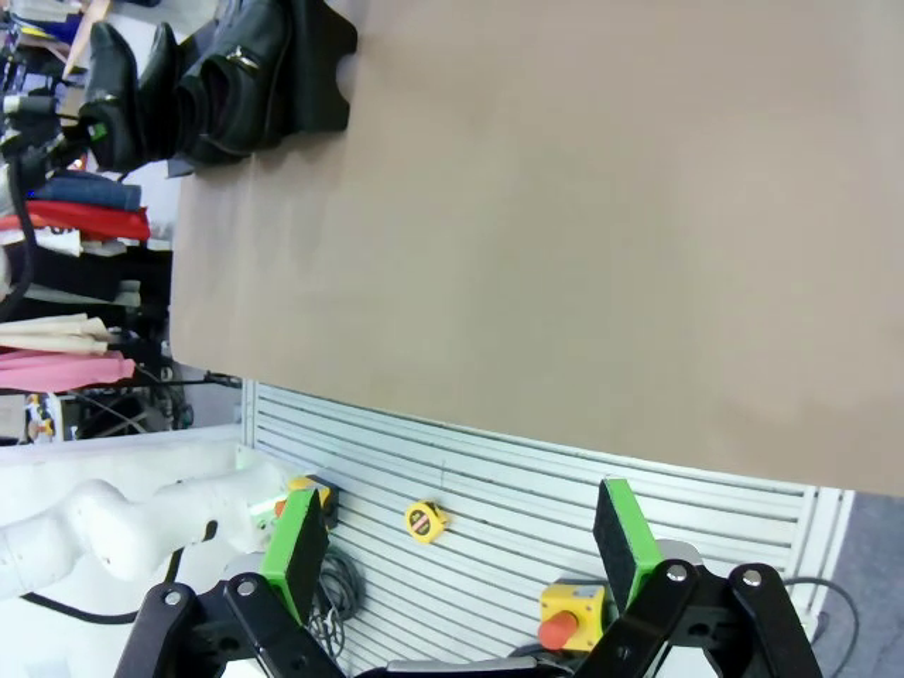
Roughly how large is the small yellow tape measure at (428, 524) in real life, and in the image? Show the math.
True size ≈ 5.8 cm
Edges: (410, 506), (438, 534)
Apparent size = sqrt((438 - 410)^2 + (534 - 506)^2) = 40 px
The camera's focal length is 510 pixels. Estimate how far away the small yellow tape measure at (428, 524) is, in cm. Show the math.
Distance from the camera = focal length * true size / apparent size = 510 * 5.8 / 40 = 74.0 cm
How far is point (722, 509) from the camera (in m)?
0.490
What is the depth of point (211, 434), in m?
2.043
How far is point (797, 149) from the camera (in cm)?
32.9
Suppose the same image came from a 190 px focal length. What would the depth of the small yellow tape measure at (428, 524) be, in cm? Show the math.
Distance from the camera = focal length * true size / apparent size = 190 * 5.8 / 40 = 27.6 cm
